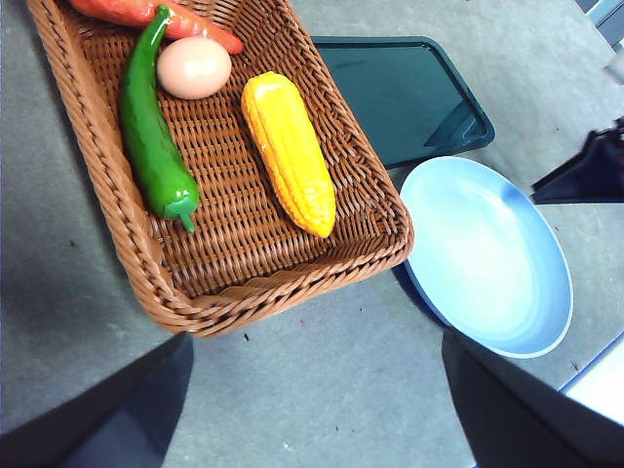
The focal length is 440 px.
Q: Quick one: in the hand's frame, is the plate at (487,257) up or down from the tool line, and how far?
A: 10.4 cm down.
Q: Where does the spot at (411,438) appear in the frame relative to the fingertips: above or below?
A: Below.
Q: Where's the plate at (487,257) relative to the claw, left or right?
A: Right.
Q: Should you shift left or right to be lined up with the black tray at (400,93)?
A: Right.
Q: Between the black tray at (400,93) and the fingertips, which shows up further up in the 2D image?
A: The black tray at (400,93).
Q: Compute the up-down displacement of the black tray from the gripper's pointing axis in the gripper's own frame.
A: 4.6 cm up.
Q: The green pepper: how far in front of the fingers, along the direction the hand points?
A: 19.2 cm.
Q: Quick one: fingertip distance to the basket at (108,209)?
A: 16.3 cm.
